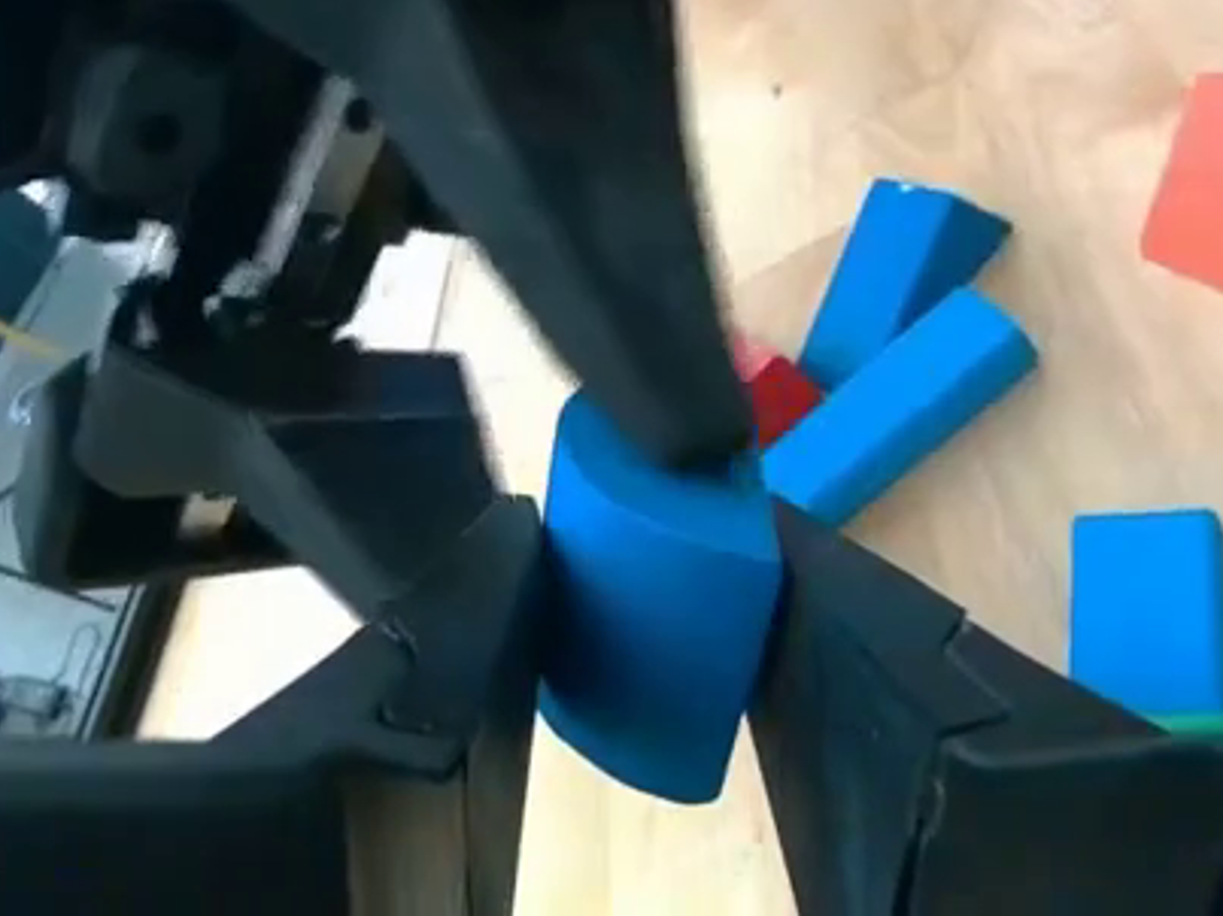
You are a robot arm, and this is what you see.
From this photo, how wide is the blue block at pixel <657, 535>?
roughly 0.019 metres

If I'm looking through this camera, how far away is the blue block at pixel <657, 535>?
roughly 0.085 metres

